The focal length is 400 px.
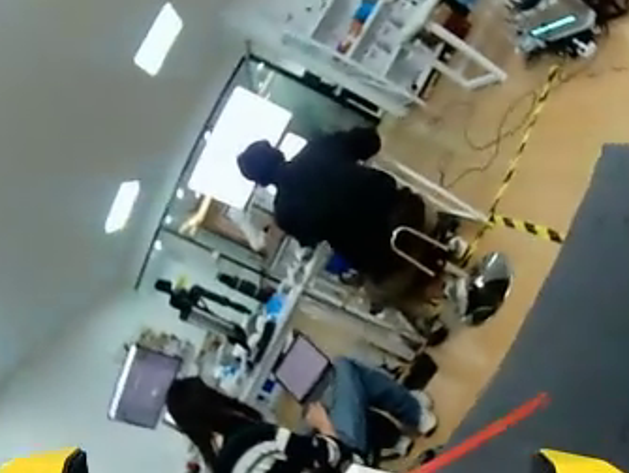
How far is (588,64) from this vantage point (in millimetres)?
1562

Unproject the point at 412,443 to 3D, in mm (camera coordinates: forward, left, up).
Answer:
(1614, -460, -949)

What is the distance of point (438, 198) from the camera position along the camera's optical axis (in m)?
2.540

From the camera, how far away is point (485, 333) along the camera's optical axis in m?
1.568

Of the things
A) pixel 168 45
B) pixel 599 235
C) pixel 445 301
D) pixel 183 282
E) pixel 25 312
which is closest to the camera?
pixel 599 235

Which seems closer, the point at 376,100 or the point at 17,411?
the point at 17,411

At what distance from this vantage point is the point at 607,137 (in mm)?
1288

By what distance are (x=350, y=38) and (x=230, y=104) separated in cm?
266.0

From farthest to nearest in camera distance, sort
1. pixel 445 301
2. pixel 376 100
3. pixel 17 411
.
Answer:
pixel 376 100 → pixel 17 411 → pixel 445 301

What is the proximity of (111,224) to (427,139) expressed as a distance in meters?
3.553

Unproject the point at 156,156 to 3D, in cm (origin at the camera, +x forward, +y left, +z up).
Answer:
(465.3, 196.7, 104.5)

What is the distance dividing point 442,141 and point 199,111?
3.600m

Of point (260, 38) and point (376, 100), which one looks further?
point (376, 100)

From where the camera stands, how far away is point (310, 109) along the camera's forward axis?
5.720 metres

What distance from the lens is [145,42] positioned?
2.900m

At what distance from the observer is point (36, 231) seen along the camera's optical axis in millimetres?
2635

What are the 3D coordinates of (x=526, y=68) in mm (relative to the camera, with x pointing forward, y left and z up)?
(2200, -1394, 1162)

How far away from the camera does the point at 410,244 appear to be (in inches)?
57.34

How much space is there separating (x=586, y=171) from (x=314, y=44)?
3327 millimetres

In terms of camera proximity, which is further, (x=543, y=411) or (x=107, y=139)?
(x=107, y=139)

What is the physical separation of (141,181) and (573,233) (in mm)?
4905

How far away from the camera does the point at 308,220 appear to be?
1547mm

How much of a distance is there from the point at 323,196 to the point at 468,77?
2.389 metres
